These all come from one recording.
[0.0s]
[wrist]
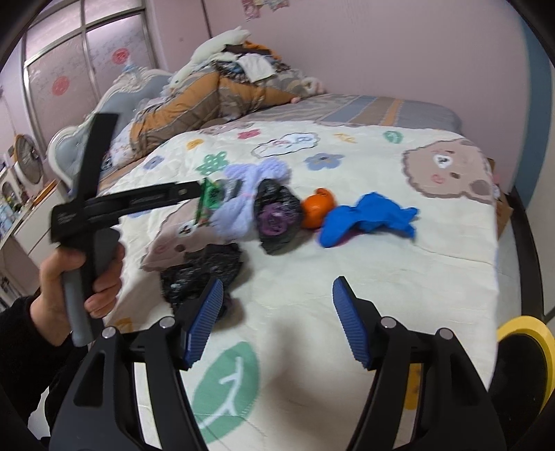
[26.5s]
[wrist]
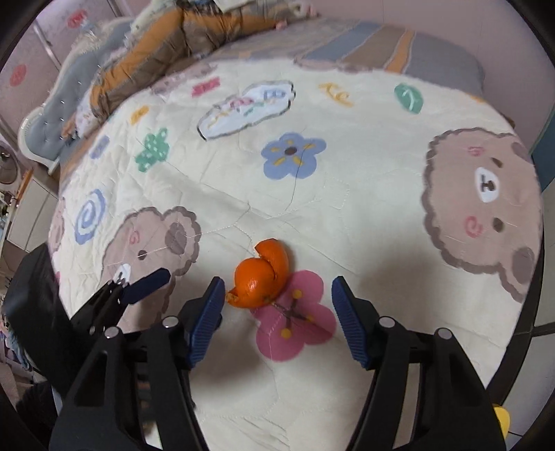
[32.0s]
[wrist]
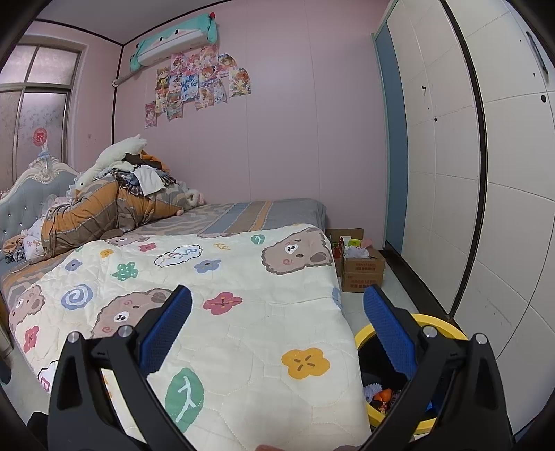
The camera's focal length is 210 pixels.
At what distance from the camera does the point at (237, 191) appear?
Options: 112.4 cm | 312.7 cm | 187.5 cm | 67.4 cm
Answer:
187.5 cm
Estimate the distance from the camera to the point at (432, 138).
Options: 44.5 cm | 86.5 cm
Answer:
86.5 cm
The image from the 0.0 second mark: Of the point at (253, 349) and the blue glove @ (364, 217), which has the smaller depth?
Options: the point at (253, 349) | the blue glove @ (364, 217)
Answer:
the point at (253, 349)
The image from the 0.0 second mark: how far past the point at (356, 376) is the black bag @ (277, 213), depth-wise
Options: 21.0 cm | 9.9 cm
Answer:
9.9 cm
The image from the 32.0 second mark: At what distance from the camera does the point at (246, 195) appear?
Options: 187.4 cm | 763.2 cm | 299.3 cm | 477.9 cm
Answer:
187.4 cm
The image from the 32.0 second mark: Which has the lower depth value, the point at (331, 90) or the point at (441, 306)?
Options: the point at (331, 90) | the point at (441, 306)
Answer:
the point at (441, 306)
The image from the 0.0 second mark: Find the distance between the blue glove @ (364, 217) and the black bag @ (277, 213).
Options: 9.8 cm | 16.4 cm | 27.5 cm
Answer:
9.8 cm
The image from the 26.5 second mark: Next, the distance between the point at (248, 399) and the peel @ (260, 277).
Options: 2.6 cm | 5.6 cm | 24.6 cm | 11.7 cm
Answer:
11.7 cm
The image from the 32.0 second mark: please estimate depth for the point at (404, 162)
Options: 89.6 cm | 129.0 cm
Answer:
129.0 cm
